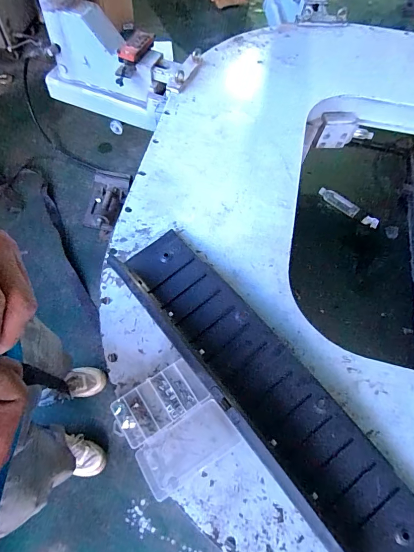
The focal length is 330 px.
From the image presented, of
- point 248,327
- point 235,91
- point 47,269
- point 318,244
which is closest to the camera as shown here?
point 248,327

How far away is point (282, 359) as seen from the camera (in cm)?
75.3

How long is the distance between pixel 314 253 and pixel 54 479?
1.53 metres

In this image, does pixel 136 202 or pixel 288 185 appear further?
pixel 288 185

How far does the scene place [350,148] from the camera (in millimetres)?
2028

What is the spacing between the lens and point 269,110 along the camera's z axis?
48.45 inches

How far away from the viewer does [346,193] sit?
72.20 inches

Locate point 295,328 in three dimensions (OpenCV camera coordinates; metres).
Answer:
(0.211, 0.127, 0.855)

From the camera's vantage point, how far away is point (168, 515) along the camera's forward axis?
1079mm

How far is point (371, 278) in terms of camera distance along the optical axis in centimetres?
169.7

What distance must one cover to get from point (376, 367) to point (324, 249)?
103.5cm

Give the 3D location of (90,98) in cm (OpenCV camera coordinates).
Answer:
(-53.0, -79.1, 141.3)

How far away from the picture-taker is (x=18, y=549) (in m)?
0.95

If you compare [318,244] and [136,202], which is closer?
[136,202]

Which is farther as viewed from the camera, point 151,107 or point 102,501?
point 151,107

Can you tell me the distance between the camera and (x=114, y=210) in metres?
1.32

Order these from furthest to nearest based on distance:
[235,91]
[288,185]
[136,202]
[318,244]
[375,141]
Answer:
1. [375,141]
2. [318,244]
3. [235,91]
4. [288,185]
5. [136,202]

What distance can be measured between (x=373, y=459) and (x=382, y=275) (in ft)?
3.83

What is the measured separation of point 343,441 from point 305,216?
1313 millimetres

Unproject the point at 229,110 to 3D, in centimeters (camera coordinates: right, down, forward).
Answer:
(6.9, -60.1, 120.2)

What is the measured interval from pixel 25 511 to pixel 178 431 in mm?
308

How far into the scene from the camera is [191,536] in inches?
41.53

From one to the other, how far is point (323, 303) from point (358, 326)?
184mm
